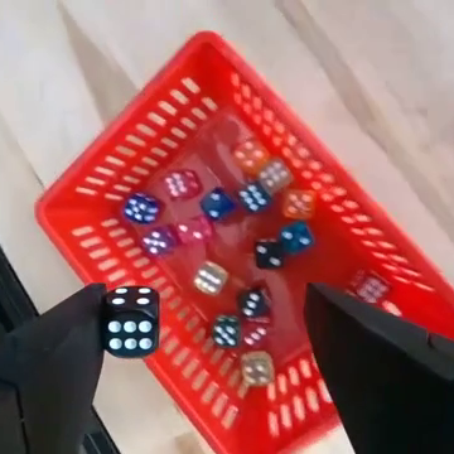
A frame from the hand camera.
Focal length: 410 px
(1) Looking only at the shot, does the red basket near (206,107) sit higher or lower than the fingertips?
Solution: Higher.
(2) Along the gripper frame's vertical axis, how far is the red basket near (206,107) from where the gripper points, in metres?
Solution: Up 0.039 meters.
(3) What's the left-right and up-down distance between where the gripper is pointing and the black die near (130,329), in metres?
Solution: Left 0.021 meters; down 0.001 meters.
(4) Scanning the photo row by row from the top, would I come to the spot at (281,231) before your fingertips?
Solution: Yes.
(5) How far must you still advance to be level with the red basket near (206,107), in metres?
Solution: Approximately 0.117 meters.
